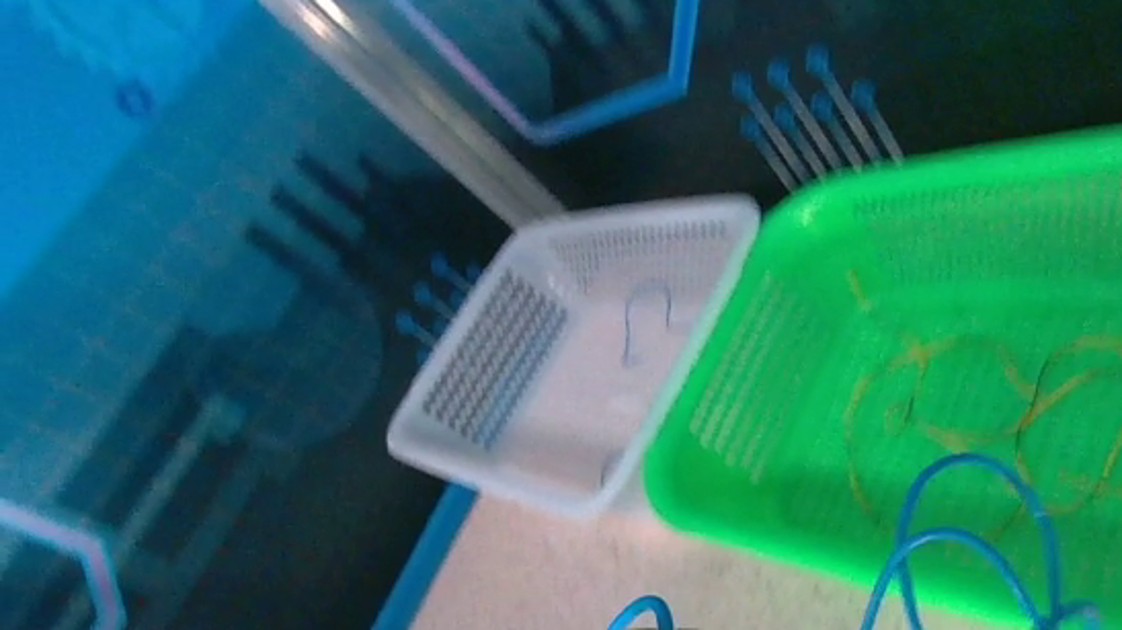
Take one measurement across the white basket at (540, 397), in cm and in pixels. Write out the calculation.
Physical size ≈ 27.2 cm
Edge pixels: (488, 491), (645, 203)
Size in pixels = √((645 - 488)² + (491 - 203)²) = 328 px
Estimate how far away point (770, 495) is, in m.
0.545
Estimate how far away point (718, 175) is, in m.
0.757
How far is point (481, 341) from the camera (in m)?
0.798
